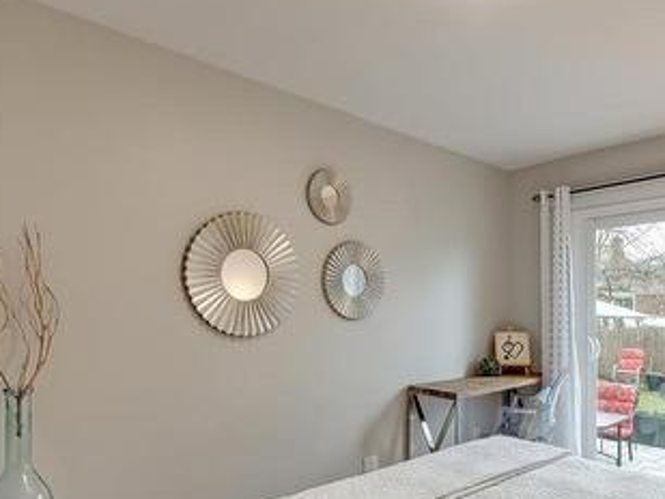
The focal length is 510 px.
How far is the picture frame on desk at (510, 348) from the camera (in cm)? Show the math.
Opposite edges: (512, 329), (512, 371)
True span ~ 30.5 cm
Apparent span = 371 - 329 = 42 px
Distance from the camera = focal length * true span / apparent span = 510 * 30.5 / 42 = 370.4 cm
